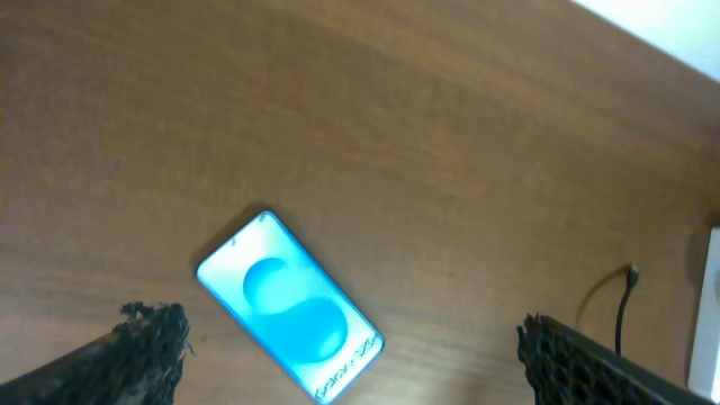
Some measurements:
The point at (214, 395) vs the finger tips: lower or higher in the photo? lower
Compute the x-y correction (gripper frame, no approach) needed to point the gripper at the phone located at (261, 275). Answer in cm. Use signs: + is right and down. (-7.8, 10.6)
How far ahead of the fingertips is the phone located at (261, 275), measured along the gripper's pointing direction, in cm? 16.3
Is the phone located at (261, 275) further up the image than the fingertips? yes
